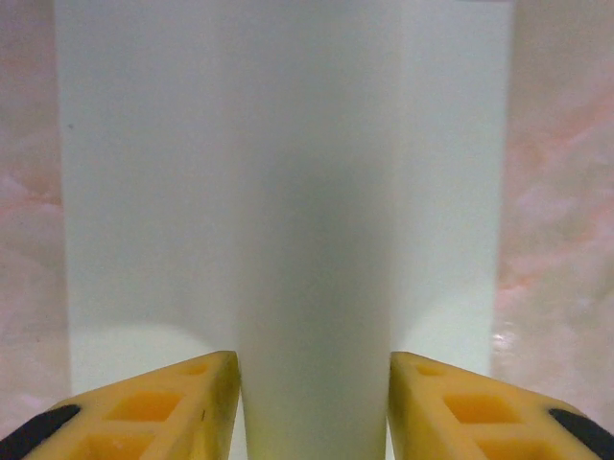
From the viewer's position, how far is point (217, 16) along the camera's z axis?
97 millimetres

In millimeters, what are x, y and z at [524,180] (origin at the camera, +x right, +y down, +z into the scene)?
(68, -15, 117)

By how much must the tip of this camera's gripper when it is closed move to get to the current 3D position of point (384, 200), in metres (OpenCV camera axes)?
(0.022, -0.038, 0.016)

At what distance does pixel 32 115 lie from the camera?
98 mm

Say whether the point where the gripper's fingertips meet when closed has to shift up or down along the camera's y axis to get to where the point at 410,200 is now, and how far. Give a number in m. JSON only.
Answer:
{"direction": "up", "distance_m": 0.039}

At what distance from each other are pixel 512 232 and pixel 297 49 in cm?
8.7

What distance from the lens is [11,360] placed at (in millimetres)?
113

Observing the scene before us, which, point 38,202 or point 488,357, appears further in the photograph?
point 488,357

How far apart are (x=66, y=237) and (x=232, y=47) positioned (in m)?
0.07

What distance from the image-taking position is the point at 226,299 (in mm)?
114

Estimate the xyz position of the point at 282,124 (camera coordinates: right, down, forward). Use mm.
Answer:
(-7, -29, 102)

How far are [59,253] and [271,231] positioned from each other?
6.1 centimetres

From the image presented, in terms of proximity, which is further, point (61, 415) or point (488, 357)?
point (488, 357)

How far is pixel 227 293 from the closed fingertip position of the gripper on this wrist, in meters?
0.03

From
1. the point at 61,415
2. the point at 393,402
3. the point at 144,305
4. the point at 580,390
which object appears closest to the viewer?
the point at 61,415

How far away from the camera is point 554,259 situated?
124 mm

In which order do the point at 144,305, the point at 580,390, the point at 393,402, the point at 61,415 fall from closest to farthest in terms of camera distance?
the point at 61,415 → the point at 393,402 → the point at 144,305 → the point at 580,390

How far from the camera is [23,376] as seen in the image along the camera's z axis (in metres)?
0.11

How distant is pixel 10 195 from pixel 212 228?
0.06 meters

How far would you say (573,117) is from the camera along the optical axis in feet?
0.37

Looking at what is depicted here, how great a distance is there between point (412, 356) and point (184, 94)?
88mm

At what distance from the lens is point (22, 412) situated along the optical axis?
117 millimetres

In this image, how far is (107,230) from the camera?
0.11 meters

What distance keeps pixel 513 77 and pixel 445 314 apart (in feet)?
0.25

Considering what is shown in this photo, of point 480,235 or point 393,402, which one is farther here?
point 480,235

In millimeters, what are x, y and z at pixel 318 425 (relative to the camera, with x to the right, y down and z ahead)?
(2, 43, 81)

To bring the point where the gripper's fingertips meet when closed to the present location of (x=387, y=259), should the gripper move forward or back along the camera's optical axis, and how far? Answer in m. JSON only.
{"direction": "forward", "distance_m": 0.018}
